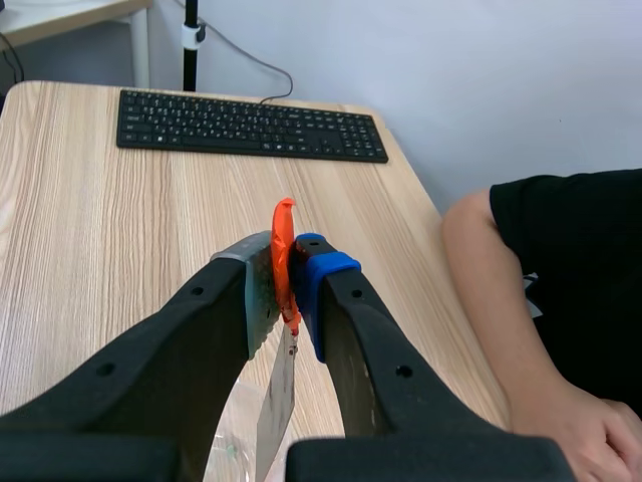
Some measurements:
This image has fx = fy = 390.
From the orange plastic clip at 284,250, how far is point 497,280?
About 0.429 meters.

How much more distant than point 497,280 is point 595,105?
About 0.125 meters.

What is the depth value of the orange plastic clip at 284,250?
About 0.117 meters.

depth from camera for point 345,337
About 0.082 meters.

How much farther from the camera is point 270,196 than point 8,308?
About 0.183 meters.

